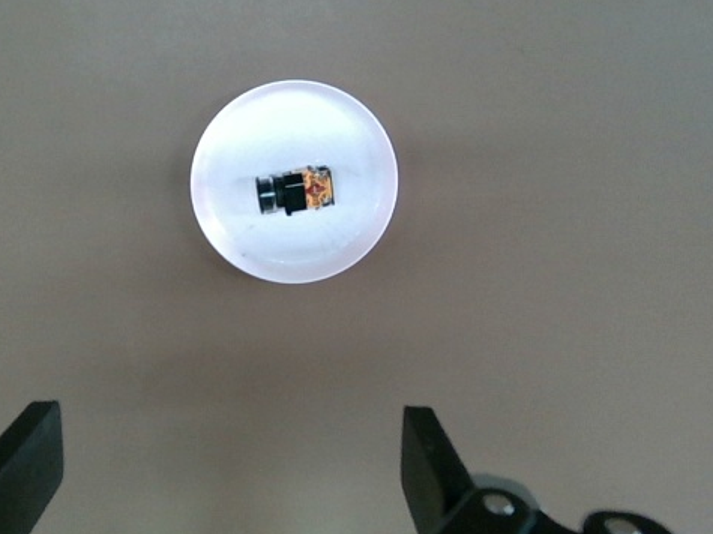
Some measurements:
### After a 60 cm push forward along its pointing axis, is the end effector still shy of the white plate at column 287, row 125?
no

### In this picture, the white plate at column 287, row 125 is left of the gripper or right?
right

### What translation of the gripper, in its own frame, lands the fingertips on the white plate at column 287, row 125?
right 2.5 cm, up 9.3 cm and forward 36.9 cm

